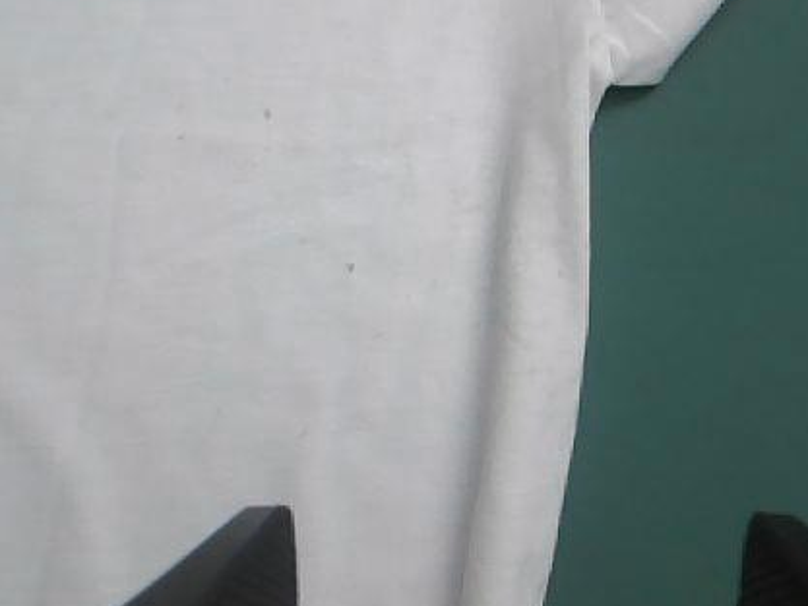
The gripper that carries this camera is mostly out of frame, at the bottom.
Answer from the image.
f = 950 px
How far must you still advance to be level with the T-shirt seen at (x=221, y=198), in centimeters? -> The T-shirt seen at (x=221, y=198) is 17.4 cm ahead.
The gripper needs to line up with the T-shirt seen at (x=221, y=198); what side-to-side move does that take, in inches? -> Close to 3.4 in left.
